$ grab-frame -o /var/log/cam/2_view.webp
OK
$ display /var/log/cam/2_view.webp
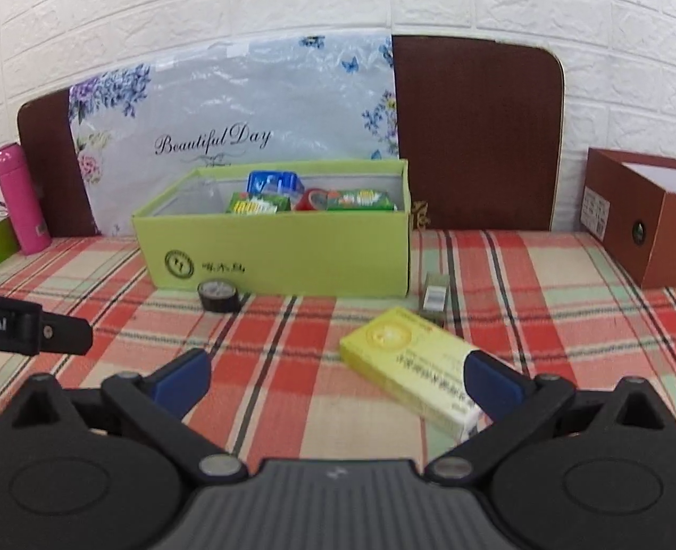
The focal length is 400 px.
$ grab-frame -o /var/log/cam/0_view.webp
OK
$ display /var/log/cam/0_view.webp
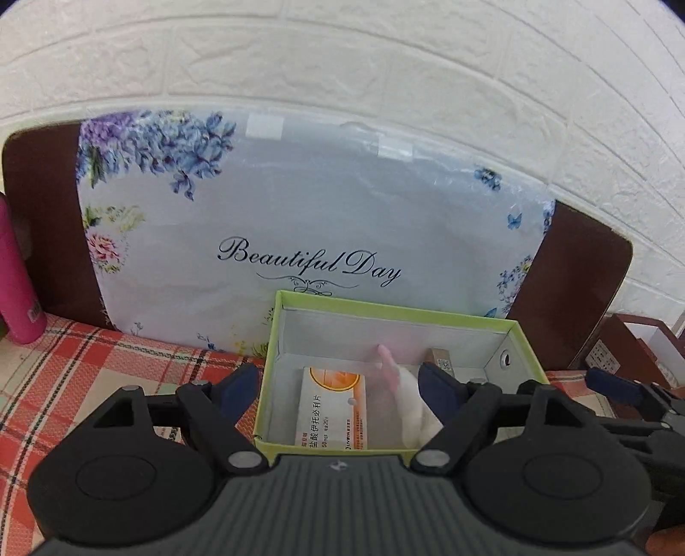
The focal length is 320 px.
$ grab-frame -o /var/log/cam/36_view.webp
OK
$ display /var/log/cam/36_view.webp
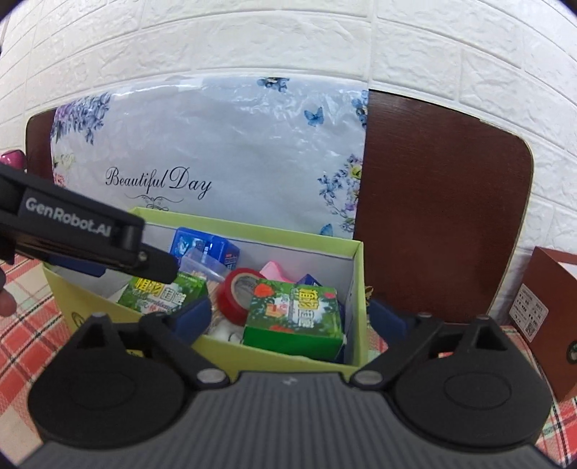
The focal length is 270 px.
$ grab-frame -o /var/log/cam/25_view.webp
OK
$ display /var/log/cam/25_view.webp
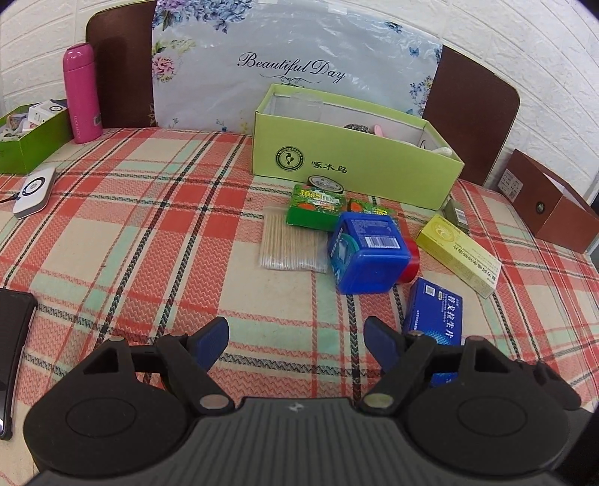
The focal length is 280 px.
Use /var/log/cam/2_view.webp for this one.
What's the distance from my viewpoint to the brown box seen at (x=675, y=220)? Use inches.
Roughly 11.1 inches.

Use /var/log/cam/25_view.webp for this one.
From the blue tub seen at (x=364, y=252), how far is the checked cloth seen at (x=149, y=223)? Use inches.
It's about 8.5 inches.

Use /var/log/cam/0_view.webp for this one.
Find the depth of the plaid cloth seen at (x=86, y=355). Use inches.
About 11.1 inches from the camera.

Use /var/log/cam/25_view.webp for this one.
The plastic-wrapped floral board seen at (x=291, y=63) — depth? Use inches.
I'd estimate 14.4 inches.

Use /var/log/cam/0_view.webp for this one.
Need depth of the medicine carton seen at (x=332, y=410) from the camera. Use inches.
Looks like 11.2 inches.

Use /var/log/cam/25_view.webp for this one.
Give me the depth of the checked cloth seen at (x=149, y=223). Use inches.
About 10.5 inches from the camera.

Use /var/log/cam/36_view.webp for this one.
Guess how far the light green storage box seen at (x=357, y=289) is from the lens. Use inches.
7.7 inches from the camera.

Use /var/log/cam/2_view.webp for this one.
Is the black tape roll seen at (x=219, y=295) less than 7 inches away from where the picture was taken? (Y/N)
N

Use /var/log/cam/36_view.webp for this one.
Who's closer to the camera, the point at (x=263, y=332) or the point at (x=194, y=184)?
The point at (x=263, y=332) is closer to the camera.

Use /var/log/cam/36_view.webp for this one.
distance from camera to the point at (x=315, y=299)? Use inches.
It's about 7.3 inches away.

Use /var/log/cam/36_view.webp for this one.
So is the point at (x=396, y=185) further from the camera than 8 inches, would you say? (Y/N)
Y

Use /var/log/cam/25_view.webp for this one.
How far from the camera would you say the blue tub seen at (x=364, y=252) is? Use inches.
Depth: 8.4 inches.

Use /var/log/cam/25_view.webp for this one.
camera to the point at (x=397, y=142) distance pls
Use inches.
11.8 inches, roughly.

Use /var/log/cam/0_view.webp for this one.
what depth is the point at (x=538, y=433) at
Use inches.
It's 2.4 inches away.

